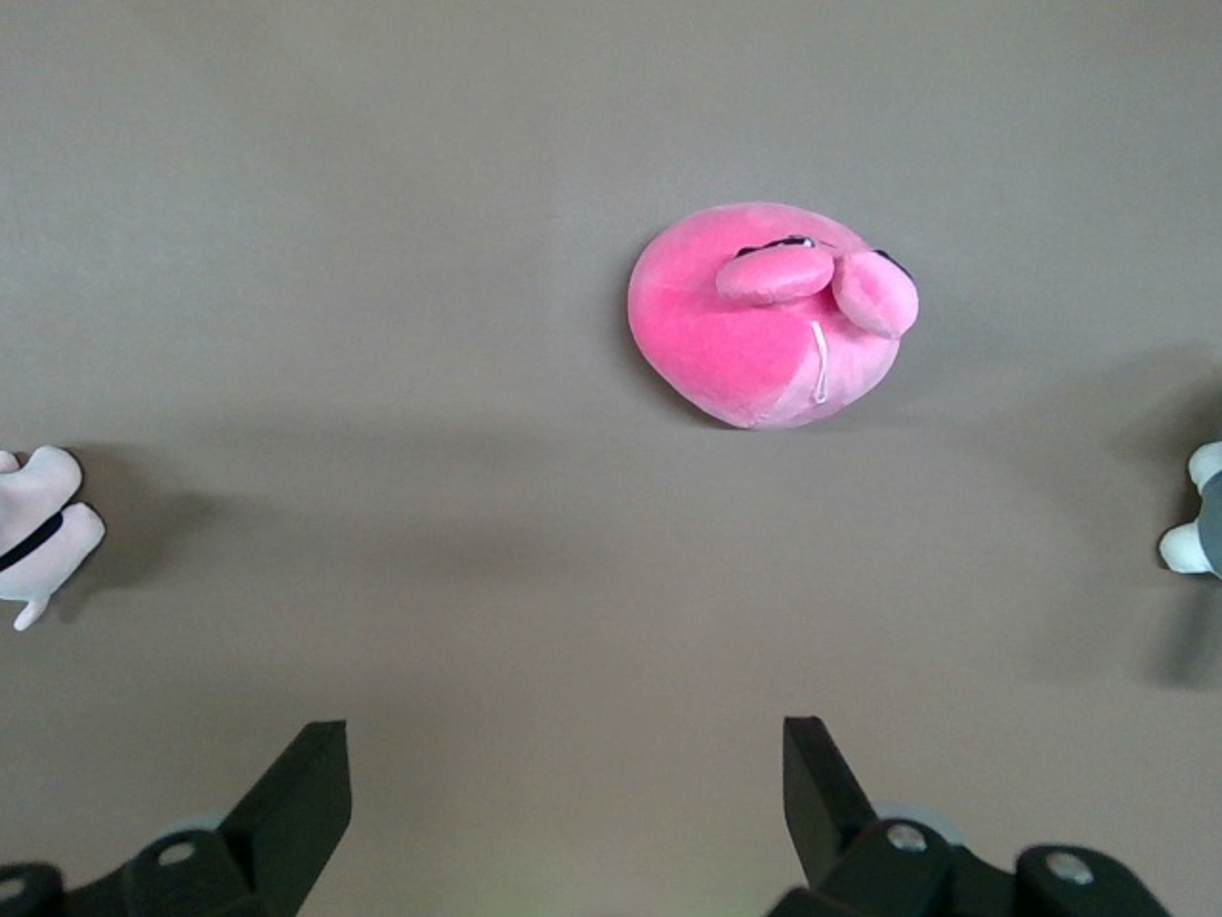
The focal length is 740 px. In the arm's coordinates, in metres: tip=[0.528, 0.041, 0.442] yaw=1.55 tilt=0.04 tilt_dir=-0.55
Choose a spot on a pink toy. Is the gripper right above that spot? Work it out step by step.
Pink toy: at (766, 310)
Where the gripper would land: (609, 451)
Gap right in the image ≈ 0.099 m
Gap up in the image ≈ 0.105 m
Image right, in the arm's axes = (cos(yaw), sin(yaw)) = (cos(1.55), sin(1.55)) = (0.021, 1.000)
Image up, in the arm's axes = (-sin(yaw), cos(yaw)) = (-1.000, 0.021)
Move = gap right × image right + gap up × image up = 0.099 × (0.021, 1.000) + 0.105 × (-1.000, 0.021) = (-0.103, 0.101) m
Goal = tip + move = (0.528, 0.041) + (-0.103, 0.101) = (0.425, 0.142) m
Length of the move = √((-0.103)² + 0.101²) = 0.144 m
Lined up (within 0.02 m)? 0.144 ≥ 0.02, so no
